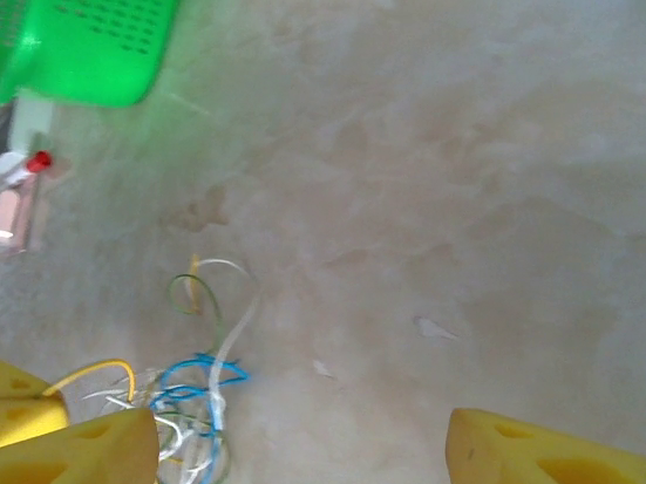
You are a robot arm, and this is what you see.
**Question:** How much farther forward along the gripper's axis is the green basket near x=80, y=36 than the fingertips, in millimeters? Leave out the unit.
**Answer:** 263

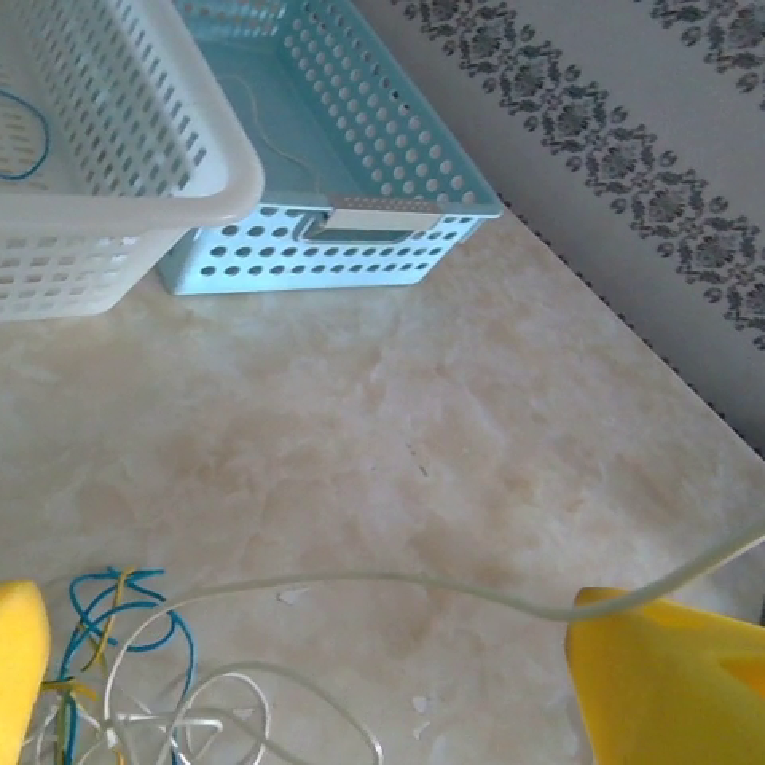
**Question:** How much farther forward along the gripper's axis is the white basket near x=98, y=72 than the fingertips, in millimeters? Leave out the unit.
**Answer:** 294

